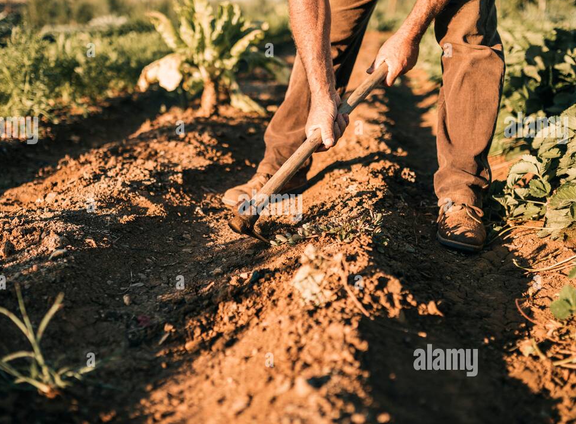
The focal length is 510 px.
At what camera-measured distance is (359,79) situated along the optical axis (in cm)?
684

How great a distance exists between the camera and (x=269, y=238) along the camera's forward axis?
8.87 feet

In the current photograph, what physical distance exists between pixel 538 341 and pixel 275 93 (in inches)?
192

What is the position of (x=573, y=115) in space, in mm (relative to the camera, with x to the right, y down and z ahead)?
(1559, -525, 2850)

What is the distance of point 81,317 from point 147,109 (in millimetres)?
4084

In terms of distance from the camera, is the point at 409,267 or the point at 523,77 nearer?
the point at 409,267

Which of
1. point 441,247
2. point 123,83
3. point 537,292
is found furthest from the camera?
point 123,83

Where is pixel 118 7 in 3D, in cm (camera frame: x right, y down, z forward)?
(-480, -578, 1444)

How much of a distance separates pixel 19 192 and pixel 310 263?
2319 mm

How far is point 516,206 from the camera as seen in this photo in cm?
288

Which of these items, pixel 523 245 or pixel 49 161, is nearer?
pixel 523 245

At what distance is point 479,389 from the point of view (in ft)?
5.58

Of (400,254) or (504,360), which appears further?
(400,254)

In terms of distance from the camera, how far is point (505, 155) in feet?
12.6

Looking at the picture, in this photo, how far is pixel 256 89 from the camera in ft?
21.2

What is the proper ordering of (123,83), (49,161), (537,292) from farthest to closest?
(123,83) → (49,161) → (537,292)

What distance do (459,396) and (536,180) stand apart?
153cm

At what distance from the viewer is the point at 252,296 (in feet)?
6.81

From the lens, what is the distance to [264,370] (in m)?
1.65

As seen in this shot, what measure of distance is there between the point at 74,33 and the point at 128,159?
13.8 ft

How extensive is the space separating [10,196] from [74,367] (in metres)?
1.99

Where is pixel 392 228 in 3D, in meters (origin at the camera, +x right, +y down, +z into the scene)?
(0.54, 0.09, 2.64)

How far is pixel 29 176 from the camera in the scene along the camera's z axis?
12.2ft
